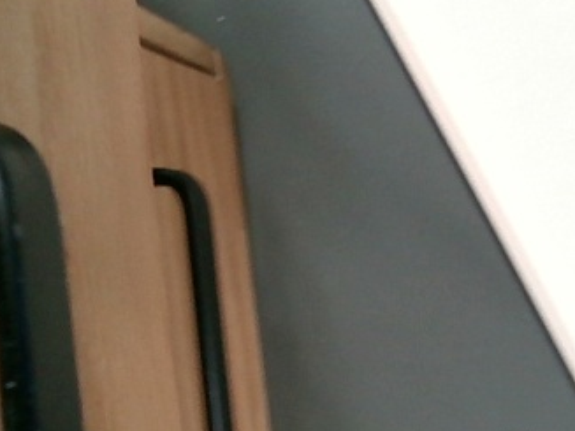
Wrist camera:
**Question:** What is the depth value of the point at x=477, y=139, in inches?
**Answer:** 14.1

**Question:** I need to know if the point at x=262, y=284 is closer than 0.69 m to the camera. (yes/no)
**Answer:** yes

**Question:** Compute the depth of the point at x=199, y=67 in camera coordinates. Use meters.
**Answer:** 0.363

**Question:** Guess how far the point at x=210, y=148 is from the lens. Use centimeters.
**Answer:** 35.9

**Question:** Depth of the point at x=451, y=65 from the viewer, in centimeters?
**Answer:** 36.3

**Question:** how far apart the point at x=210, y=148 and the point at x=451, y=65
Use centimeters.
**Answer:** 13.7

